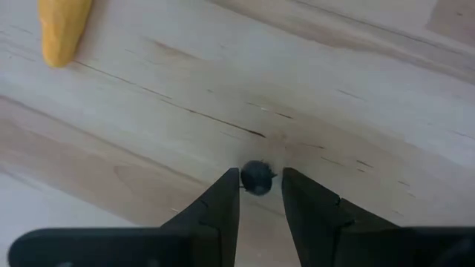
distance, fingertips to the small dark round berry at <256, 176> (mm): 8
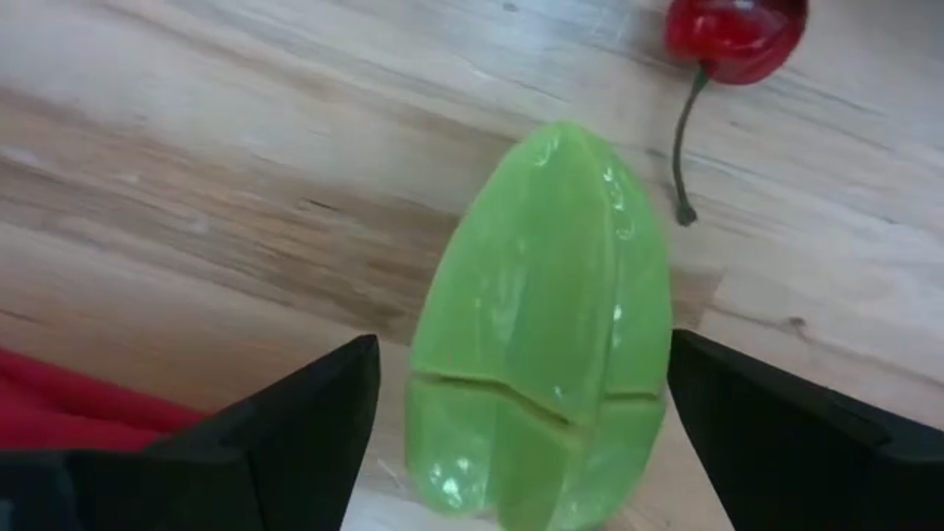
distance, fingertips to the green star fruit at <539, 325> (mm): 29
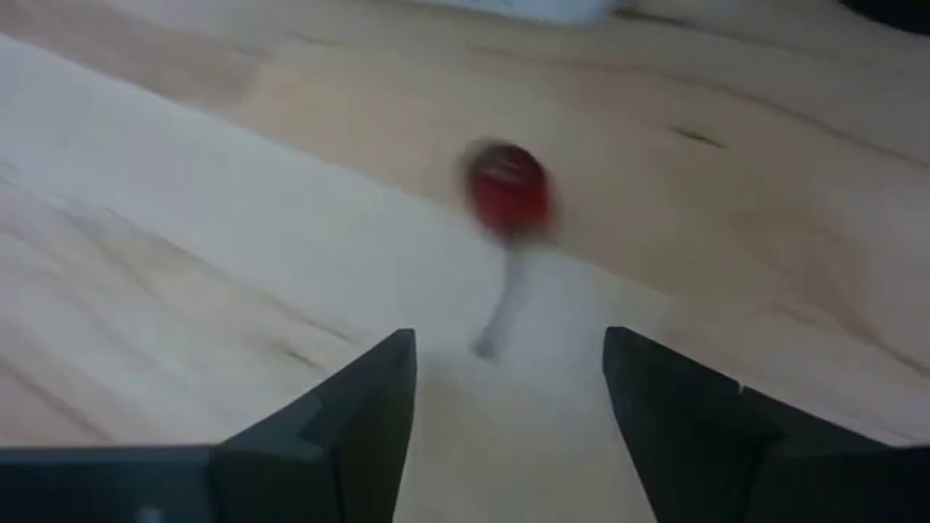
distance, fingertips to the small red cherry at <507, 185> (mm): 39
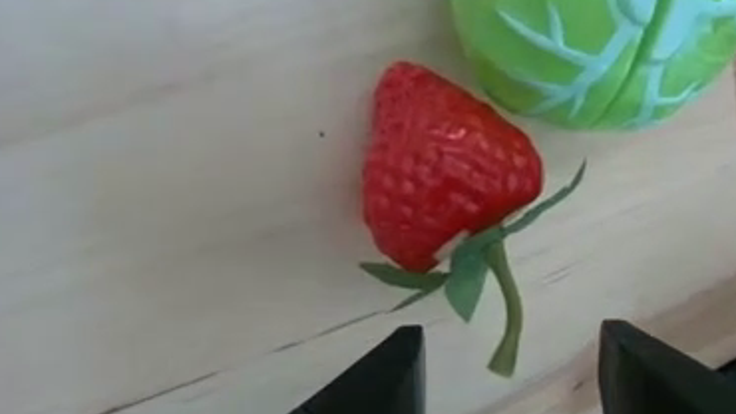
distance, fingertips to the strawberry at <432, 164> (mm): 35
